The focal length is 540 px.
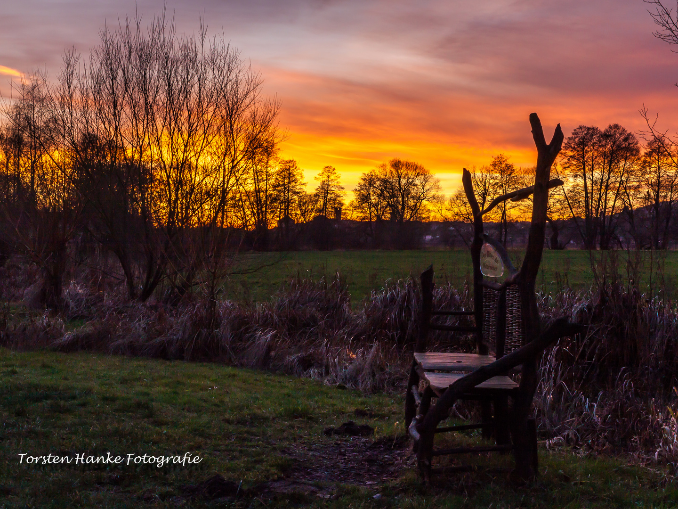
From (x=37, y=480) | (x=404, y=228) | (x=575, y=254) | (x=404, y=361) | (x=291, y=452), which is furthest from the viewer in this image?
(x=404, y=228)

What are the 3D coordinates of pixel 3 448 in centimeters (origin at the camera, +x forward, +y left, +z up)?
(418, 259, -150)

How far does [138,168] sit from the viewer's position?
12.3 metres

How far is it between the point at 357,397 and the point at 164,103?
27.8ft

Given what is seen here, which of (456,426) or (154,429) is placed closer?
(456,426)

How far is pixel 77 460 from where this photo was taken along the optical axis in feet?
13.3

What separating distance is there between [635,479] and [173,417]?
4156 millimetres

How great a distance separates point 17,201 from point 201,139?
8.63 m

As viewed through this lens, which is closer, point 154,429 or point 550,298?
point 154,429

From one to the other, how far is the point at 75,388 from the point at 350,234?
41637 millimetres

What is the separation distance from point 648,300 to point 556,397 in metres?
2.10

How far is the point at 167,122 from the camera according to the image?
1202cm

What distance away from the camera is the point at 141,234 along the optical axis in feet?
40.5

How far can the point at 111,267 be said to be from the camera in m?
14.2

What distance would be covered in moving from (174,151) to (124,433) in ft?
27.6

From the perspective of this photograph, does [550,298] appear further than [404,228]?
No

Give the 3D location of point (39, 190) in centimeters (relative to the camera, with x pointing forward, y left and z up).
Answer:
(1568, 867, 184)

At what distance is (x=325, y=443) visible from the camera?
16.3 feet

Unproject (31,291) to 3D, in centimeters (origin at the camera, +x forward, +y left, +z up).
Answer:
(1357, 770, -94)

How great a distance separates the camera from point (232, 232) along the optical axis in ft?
35.7

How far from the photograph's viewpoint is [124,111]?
1239 centimetres

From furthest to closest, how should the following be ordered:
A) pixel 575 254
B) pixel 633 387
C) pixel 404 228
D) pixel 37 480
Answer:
pixel 404 228 → pixel 575 254 → pixel 633 387 → pixel 37 480

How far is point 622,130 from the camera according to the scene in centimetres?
3923
